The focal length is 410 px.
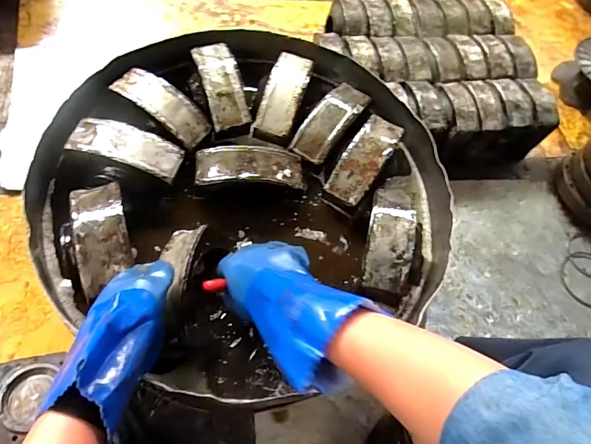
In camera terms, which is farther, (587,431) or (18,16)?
(18,16)

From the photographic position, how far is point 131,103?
61.0 centimetres

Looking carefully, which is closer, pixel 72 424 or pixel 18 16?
pixel 72 424

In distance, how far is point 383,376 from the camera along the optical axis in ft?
1.057

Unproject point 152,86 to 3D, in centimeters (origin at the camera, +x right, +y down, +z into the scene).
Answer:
(-22.1, -20.8, 61.1)

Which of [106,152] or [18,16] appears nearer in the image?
[106,152]

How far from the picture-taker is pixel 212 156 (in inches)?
23.33

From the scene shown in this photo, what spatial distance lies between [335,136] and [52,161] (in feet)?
1.387

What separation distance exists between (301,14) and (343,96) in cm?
87.3

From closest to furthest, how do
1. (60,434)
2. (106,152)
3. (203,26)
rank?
(60,434), (106,152), (203,26)

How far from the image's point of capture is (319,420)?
788 mm

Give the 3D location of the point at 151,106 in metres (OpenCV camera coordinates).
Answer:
(-0.215, -0.171, 0.589)

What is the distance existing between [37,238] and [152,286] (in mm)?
235

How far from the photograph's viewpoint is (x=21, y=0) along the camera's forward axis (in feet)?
3.953

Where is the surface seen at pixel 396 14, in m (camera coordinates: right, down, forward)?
(0.280, -0.581, 1.170)

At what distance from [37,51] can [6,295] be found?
74.1cm

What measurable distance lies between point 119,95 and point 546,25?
156.3 centimetres

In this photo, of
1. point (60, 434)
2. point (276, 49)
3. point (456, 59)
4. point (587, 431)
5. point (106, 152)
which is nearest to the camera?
point (587, 431)

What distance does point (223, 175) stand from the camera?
57.8 cm

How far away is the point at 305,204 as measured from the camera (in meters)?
0.630

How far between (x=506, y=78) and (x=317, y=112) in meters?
0.736

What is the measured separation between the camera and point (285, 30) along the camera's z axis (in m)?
1.326

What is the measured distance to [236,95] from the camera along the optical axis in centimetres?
63.5
